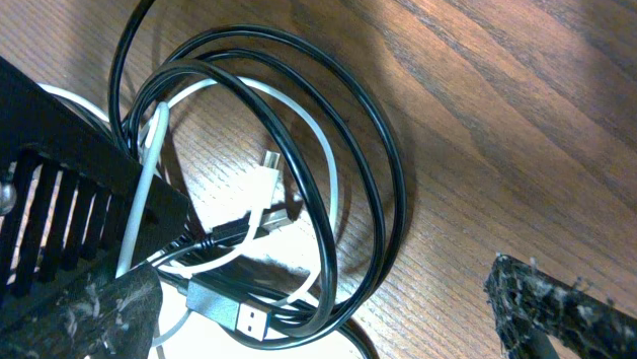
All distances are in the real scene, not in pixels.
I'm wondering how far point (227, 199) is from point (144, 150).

1.7 inches.

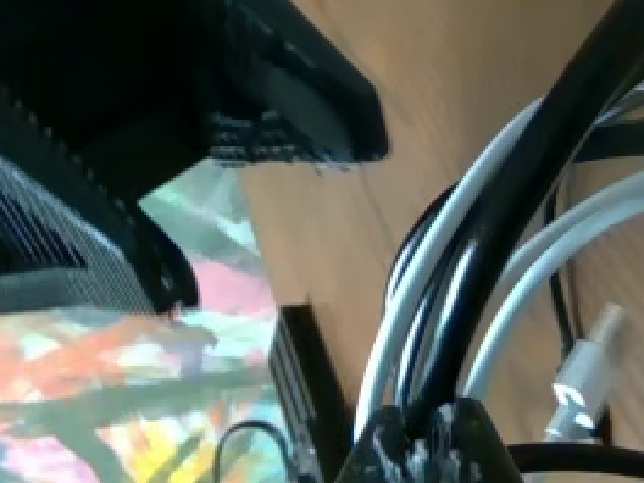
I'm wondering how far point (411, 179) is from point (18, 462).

38.7 inches.

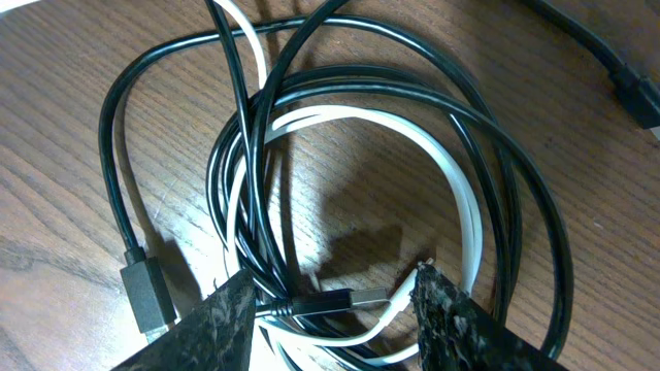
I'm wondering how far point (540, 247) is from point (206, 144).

5.6 inches.

